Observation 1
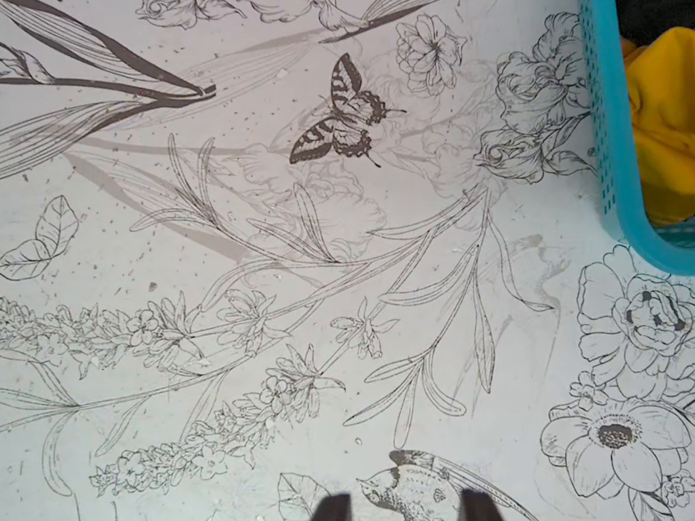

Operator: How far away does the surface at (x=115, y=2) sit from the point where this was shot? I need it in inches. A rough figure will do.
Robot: 16
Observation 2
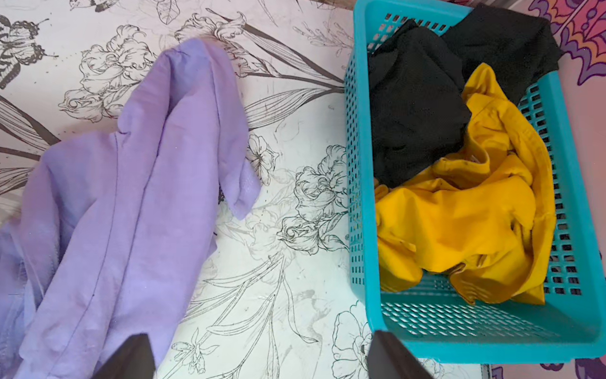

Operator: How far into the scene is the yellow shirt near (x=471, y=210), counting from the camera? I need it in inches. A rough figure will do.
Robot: 13
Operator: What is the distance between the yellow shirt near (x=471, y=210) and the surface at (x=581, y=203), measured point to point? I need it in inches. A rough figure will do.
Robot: 6
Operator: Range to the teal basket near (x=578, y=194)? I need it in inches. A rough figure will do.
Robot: 16
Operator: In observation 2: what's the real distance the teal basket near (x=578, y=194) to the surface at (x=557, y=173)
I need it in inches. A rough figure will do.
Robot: 1
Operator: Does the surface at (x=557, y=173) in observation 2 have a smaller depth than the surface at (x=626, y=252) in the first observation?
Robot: Nope
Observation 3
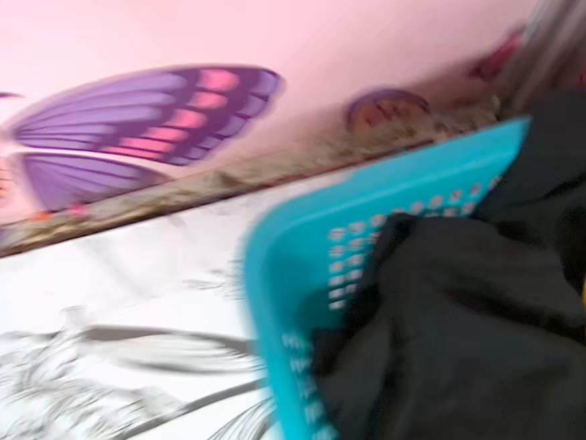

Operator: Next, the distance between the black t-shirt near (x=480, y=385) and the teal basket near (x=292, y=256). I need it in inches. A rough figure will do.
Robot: 4
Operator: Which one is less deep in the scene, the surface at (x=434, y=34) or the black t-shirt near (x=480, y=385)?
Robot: black t-shirt near (x=480, y=385)
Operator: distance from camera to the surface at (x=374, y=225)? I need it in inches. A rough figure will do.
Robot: 9
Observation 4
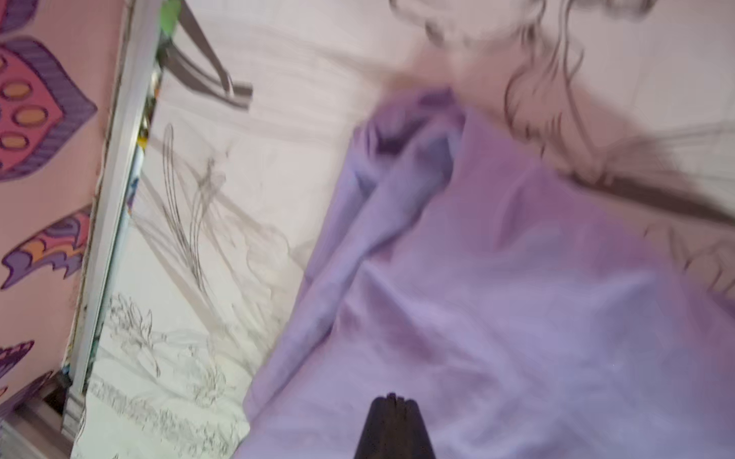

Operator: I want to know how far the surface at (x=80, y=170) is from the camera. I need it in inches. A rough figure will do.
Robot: 9
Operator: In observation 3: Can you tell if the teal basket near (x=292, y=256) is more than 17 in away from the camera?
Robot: Nope
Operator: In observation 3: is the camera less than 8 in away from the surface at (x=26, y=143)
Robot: Nope
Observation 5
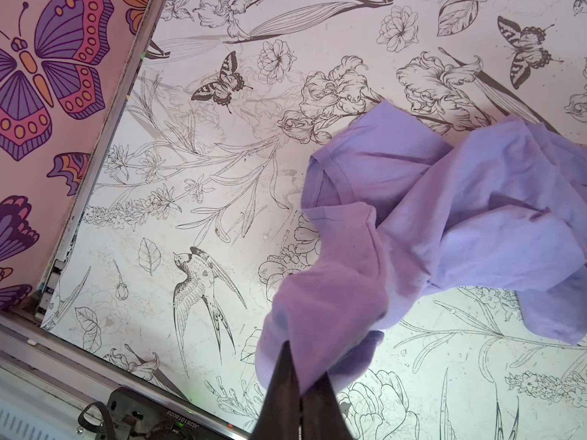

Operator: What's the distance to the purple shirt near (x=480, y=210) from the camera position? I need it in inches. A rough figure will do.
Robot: 11
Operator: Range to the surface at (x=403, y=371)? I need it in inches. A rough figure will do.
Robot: 12
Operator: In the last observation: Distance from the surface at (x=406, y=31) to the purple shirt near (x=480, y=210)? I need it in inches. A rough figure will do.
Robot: 10
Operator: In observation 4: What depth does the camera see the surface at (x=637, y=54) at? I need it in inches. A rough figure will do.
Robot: 3
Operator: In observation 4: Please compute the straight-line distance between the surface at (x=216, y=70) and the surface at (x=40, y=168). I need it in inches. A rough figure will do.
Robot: 6
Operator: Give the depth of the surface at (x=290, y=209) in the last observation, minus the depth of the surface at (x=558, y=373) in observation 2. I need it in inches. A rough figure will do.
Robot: -3
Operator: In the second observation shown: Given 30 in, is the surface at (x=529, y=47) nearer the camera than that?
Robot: Yep
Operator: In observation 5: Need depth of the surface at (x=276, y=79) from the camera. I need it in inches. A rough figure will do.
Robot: 14
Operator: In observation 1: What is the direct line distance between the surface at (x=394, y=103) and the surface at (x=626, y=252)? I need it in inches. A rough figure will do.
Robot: 8
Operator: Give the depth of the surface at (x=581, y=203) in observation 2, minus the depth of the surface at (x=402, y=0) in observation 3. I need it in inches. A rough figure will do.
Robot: 4
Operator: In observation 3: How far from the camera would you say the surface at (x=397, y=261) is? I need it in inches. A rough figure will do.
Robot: 8
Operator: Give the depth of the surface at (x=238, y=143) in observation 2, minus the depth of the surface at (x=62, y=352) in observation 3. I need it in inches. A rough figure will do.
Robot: 4
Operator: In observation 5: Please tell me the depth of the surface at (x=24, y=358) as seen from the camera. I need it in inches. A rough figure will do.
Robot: 15
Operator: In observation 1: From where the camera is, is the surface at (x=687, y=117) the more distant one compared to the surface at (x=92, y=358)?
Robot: Nope
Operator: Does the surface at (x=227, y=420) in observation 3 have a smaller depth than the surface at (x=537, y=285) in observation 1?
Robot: Yep
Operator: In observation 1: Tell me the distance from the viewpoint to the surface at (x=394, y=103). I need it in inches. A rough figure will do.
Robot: 15
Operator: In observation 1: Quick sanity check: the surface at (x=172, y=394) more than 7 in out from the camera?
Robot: Yep
